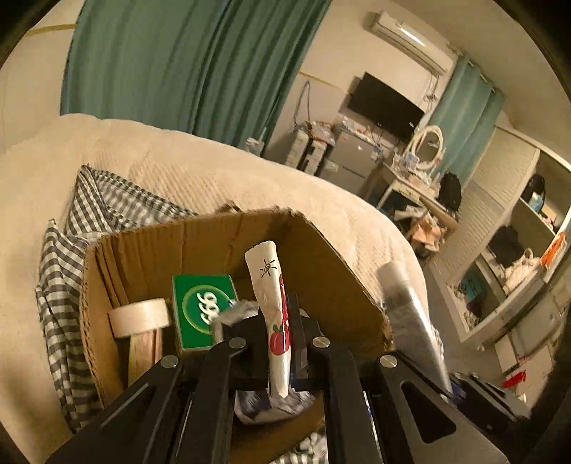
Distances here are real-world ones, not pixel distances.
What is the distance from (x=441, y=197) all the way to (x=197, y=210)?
2.500 meters

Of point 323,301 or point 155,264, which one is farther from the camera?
point 323,301

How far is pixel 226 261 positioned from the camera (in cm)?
30.5

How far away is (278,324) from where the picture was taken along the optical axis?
7.8cm

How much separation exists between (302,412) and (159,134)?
0.718 metres

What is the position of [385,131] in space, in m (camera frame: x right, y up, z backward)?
(1.084, 1.133, -1.793)

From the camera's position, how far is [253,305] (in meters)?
0.216

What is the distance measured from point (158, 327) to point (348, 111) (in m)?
2.206

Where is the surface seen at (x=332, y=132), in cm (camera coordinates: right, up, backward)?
(50.2, 100.8, -174.7)

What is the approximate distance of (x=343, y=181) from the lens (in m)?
1.835

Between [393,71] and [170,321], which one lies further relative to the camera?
[393,71]

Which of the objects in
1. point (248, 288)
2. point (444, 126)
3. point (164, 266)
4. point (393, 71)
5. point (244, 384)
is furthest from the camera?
point (444, 126)

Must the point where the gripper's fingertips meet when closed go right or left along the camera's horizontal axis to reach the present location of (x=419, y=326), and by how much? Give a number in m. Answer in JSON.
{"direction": "right", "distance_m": 0.079}

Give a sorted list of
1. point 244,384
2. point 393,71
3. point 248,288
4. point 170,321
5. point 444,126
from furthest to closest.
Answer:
point 444,126 → point 393,71 → point 248,288 → point 170,321 → point 244,384

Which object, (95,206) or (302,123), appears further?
(302,123)

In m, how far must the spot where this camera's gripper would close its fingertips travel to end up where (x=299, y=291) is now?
0.195

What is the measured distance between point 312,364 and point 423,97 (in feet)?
8.350

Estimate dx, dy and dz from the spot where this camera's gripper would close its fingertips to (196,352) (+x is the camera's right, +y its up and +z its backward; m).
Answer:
(-0.081, -0.073, -0.061)

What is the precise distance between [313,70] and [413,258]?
1.950m

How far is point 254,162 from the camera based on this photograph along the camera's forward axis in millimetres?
571

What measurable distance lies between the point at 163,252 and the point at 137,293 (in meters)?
0.080

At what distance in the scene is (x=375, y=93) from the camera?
5.060ft

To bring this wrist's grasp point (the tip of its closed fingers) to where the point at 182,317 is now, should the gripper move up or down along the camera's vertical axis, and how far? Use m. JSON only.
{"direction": "down", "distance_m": 0.042}

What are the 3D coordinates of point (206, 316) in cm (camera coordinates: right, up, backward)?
(-7.6, -7.8, -21.9)

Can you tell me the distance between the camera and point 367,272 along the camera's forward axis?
1.516ft

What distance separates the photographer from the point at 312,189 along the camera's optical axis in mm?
566

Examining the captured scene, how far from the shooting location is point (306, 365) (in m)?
0.071
